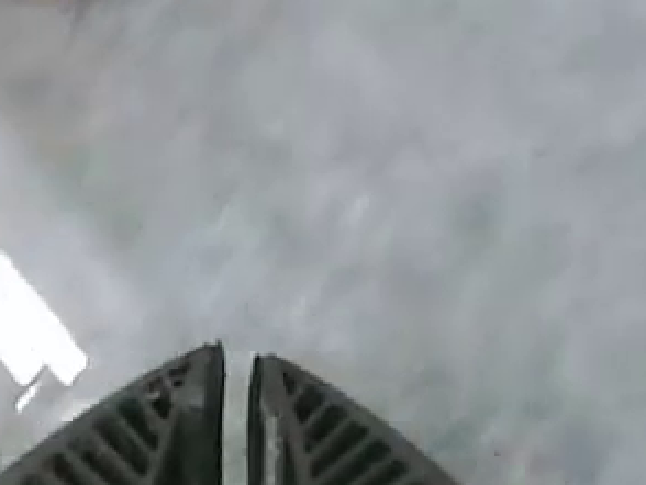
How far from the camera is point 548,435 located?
0.232 metres

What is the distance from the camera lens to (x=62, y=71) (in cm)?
22.2

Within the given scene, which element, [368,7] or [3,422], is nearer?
[3,422]

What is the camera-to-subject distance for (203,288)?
21.6 centimetres

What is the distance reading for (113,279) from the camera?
0.689 ft

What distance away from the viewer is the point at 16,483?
4.00 inches

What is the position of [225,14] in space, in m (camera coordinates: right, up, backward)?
(-0.024, 0.057, -0.243)

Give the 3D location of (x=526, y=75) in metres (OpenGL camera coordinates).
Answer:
(0.055, 0.045, -0.268)

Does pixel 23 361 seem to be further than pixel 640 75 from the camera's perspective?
No

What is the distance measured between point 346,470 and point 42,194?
12.6 cm

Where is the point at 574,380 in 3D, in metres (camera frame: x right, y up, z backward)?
(0.060, -0.033, -0.239)

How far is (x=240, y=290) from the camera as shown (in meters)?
0.219

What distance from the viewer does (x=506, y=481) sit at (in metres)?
0.224

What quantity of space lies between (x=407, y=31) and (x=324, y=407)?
0.535 ft

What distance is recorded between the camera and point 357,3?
25.8 cm

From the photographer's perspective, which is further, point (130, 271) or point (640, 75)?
point (640, 75)

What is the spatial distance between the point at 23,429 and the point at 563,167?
15.0 cm

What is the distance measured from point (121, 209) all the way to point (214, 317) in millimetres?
31

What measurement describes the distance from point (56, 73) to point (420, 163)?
0.090 meters

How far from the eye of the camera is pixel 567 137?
10.45 inches
